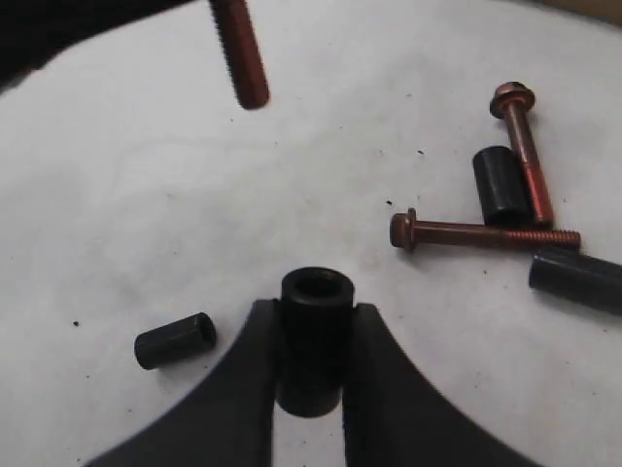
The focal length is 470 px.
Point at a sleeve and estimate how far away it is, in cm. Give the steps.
Pixel: (316, 342)
Edge pixels: (314, 417), (318, 267)
Size in pixels = √((318 - 314)² + (417 - 267)²) = 150 px
Physical size ≈ 3.6 cm
Distance from the camera = focal length × physical size / size in pixels = 470 × 3.6 / 150 = 11.3 cm
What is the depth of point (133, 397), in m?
0.238
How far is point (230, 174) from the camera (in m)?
0.295
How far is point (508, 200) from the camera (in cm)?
20.0
